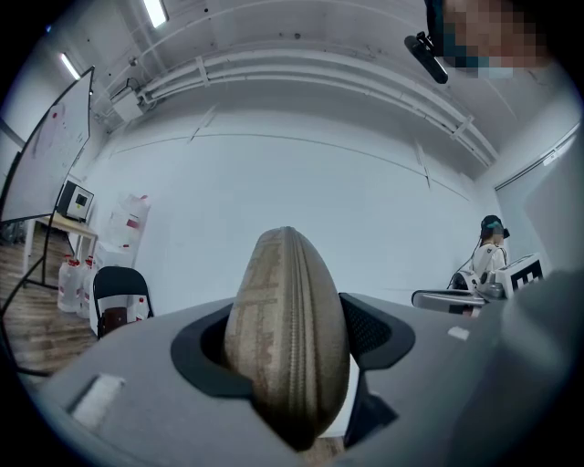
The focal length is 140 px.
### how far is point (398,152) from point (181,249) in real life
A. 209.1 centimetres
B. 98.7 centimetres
A. 209.1 centimetres

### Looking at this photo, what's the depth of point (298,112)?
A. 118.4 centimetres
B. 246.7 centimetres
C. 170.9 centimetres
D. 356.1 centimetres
A. 118.4 centimetres

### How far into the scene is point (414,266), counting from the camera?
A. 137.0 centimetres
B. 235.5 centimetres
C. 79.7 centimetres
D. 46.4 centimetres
C. 79.7 centimetres

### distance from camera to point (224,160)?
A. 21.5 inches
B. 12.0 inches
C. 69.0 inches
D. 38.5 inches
D. 38.5 inches

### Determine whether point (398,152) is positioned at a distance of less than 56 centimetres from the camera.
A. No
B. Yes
A. No

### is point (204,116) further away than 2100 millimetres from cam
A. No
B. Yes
A. No

